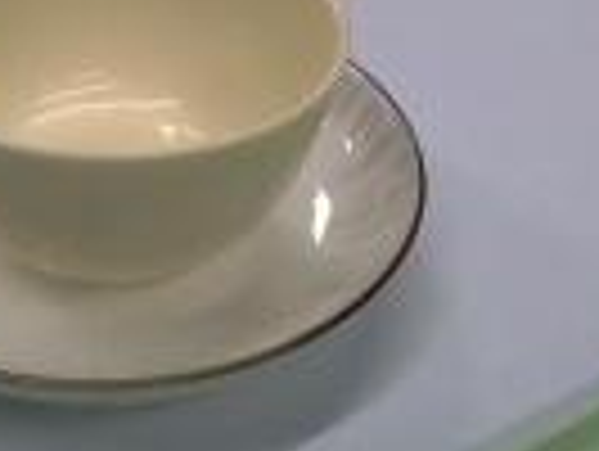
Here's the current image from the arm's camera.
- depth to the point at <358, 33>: 0.400 m
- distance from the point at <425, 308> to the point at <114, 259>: 0.096 m
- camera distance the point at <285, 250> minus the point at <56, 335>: 0.038 m
